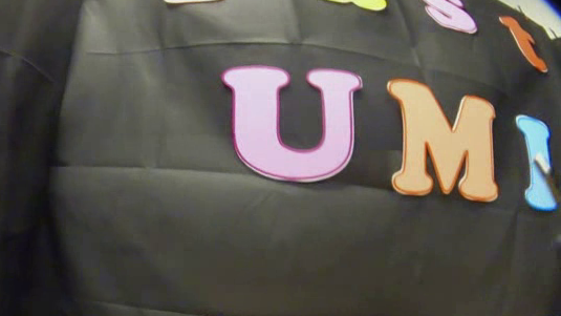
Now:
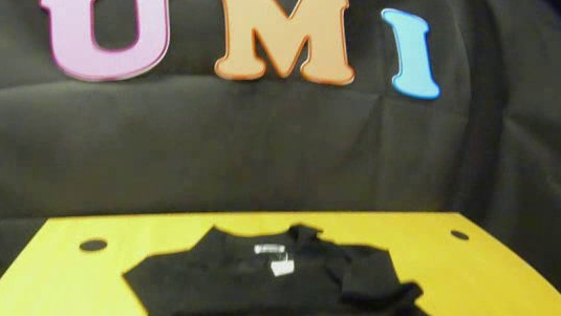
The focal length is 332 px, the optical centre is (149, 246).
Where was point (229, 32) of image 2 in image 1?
[405, 143]
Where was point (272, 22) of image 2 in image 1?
[439, 134]
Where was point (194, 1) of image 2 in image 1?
[372, 104]
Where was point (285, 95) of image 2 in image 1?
[444, 211]
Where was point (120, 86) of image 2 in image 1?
[299, 189]
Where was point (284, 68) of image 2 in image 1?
[447, 185]
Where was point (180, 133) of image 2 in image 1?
[354, 246]
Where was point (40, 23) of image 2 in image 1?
[221, 102]
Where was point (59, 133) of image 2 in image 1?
[235, 229]
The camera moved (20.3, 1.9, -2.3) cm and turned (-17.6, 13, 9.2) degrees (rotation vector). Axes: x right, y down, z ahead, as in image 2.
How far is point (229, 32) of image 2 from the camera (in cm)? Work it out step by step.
Match in image 1: (405, 143)
Lens distortion: too large to triangulate
Estimated depth ~ 54.6 cm
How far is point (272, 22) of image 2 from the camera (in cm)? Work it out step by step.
Match in image 1: (439, 134)
Lens distortion: too large to triangulate
Estimated depth ~ 51.7 cm
